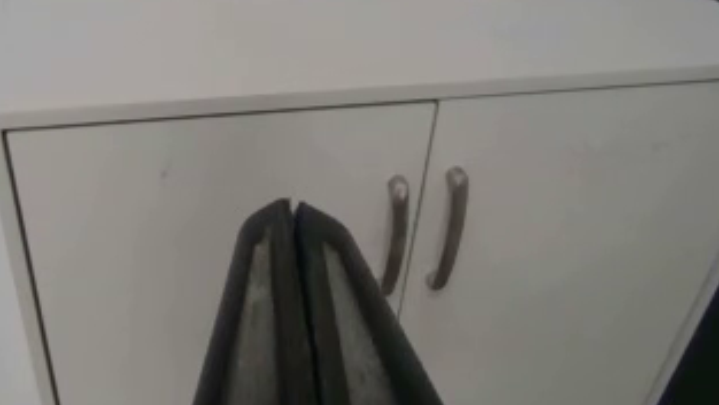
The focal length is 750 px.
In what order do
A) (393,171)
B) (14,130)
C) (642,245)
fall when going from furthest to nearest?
(642,245) > (393,171) > (14,130)

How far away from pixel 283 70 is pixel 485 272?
0.191 meters

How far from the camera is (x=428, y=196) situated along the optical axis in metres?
0.448

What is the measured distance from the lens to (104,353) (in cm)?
42.4

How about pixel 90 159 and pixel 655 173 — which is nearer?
pixel 90 159

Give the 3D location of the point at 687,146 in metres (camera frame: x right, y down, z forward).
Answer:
(0.192, -0.032, 0.493)

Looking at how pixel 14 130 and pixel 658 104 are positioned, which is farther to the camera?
pixel 658 104

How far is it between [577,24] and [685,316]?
0.765 ft

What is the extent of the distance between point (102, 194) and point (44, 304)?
75mm

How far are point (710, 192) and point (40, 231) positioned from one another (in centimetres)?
41.4

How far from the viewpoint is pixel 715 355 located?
0.762 m

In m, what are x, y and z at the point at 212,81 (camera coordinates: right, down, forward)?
(-0.075, -0.061, 0.380)

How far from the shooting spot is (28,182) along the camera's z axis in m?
0.350

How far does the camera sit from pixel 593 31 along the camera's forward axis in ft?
1.630

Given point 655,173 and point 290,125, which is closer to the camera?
point 290,125

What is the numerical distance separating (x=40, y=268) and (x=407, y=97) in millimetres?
213

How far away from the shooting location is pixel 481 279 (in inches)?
19.75

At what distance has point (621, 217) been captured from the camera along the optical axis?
0.509 metres

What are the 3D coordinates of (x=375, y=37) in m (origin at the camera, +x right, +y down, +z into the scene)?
(0.007, -0.094, 0.453)

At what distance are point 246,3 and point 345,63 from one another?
0.109 m

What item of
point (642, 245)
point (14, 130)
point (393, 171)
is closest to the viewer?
point (14, 130)

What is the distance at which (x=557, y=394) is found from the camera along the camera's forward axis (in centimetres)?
59.9

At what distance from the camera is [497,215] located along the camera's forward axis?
47.3 centimetres
